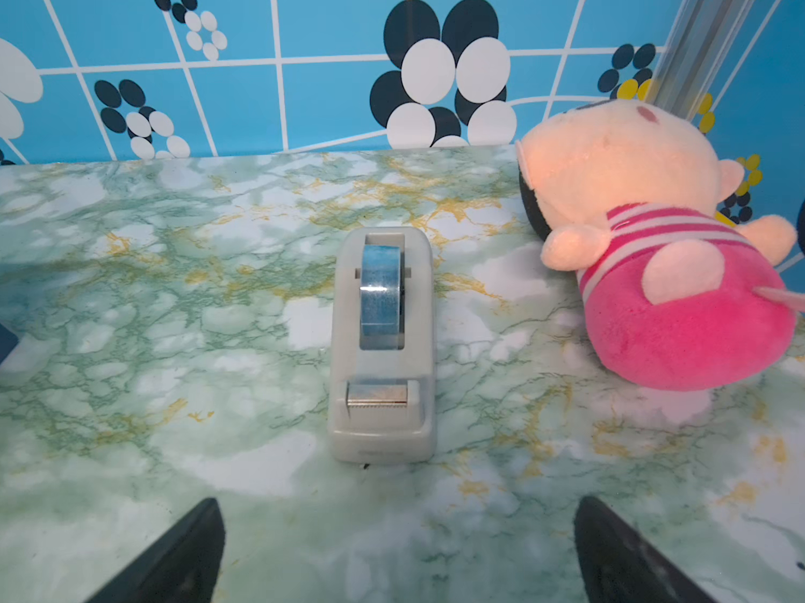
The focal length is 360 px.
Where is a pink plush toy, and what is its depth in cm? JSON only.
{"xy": [625, 179], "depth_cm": 19.2}
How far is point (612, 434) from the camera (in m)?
0.179
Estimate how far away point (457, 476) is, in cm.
16.9
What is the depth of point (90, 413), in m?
0.195
